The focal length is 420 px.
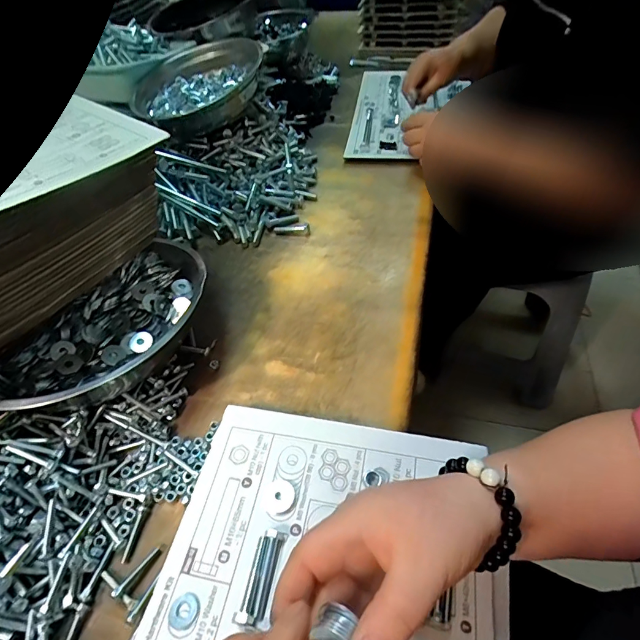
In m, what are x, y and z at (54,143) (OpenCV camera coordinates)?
(-0.255, -0.170, 0.404)

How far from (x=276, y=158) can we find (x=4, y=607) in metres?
0.614

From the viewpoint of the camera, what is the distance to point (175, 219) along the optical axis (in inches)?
24.44

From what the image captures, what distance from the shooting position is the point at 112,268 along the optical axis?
0.485 metres

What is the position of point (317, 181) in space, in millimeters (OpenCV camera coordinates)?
(-4, -230, 694)

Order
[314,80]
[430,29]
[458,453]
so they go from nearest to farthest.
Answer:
[458,453] < [314,80] < [430,29]

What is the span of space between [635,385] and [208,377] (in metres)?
1.485

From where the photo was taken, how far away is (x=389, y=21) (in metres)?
1.094

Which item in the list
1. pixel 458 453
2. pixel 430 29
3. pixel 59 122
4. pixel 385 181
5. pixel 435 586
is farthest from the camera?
pixel 430 29

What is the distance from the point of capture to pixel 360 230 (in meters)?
0.602

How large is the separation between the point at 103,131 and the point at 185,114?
0.820 feet

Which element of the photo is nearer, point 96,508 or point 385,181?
point 96,508

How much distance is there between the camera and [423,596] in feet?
0.592

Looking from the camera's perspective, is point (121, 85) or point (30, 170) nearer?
point (30, 170)

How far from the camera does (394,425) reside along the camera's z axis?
1.293 feet

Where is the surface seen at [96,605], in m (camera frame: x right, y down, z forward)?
(-0.170, 0.218, 0.320)

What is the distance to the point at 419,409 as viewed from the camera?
1.171 meters

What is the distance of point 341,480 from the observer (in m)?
0.346

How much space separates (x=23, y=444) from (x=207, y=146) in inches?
20.27

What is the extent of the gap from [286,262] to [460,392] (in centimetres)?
79.4

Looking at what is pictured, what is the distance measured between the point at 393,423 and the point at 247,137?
1.722 feet

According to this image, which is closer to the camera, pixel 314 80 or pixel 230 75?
pixel 230 75

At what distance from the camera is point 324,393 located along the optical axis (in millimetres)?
423
